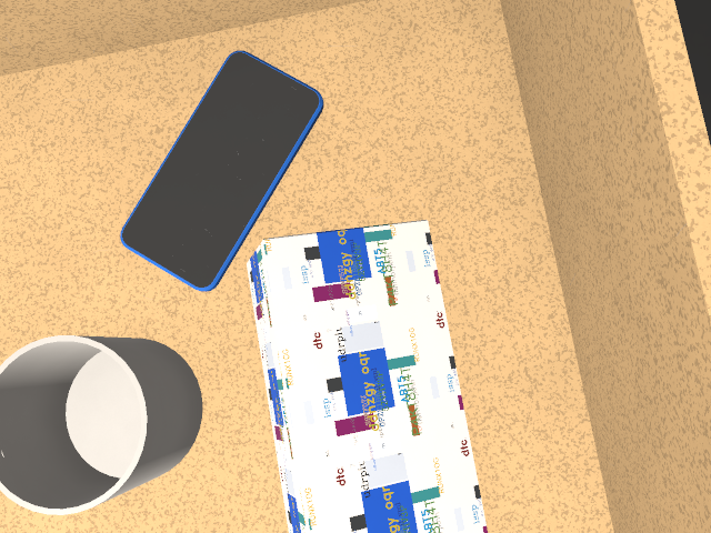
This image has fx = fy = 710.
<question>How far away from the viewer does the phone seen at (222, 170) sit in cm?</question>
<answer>45.7 cm</answer>
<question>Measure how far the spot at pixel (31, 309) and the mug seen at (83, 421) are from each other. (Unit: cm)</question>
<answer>8.1 cm</answer>
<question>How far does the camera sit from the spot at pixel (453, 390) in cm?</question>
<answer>37.2 cm</answer>
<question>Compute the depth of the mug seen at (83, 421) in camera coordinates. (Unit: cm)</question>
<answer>45.2 cm</answer>
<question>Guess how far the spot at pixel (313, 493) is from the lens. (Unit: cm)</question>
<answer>34.4 cm</answer>
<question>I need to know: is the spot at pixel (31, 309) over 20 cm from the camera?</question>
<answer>Yes</answer>
